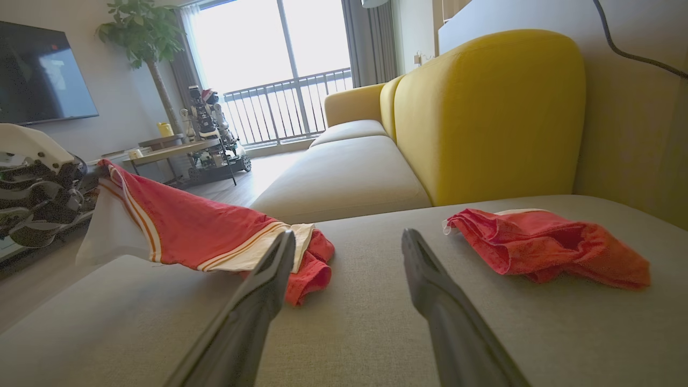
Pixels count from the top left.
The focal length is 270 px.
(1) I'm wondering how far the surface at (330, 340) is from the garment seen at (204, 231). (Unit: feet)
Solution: 0.8
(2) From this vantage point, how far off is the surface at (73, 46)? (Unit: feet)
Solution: 7.6
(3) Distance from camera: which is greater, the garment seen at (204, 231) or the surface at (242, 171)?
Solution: surface at (242, 171)
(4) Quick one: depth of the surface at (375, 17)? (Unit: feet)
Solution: 10.9
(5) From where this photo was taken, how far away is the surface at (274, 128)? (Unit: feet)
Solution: 13.5
